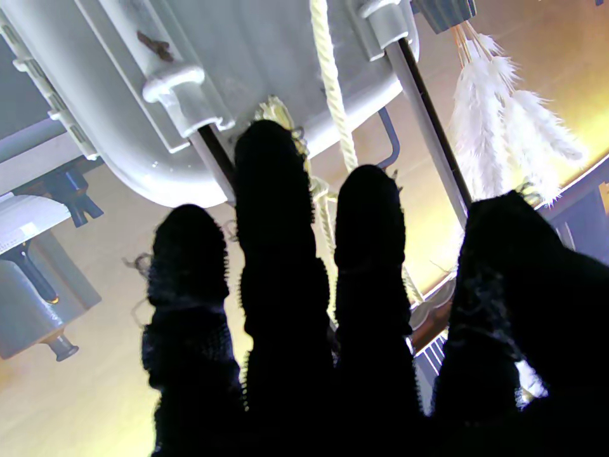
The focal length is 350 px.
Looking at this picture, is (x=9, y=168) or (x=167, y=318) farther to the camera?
(x=9, y=168)

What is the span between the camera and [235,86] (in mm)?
168

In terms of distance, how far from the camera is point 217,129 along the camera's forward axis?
157mm

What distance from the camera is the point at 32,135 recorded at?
36.6 cm

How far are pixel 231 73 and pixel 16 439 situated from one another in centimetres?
42.4

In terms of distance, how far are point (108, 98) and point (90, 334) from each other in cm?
30.9

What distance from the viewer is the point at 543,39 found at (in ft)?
1.458

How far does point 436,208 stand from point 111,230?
0.404 m

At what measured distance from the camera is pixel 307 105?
7.05 inches

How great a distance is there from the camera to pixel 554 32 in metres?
0.446

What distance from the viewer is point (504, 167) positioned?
45.0cm

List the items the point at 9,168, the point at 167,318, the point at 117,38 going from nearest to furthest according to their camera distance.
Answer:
1. the point at 167,318
2. the point at 117,38
3. the point at 9,168

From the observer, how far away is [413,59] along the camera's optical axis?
0.569ft

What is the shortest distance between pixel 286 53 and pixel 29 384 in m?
0.404

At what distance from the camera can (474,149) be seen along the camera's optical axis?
44.2 centimetres

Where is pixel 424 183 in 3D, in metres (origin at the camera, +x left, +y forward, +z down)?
(-0.173, 0.483, -0.065)

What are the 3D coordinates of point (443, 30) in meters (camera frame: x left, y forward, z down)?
(-0.176, 0.424, -0.250)

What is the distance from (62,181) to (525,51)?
1.893 ft

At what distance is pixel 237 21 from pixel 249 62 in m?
0.019

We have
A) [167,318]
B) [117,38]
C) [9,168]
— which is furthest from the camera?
[9,168]

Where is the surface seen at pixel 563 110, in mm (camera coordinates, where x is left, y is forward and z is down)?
(-371, 460, -170)

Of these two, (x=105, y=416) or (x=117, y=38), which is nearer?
(x=117, y=38)
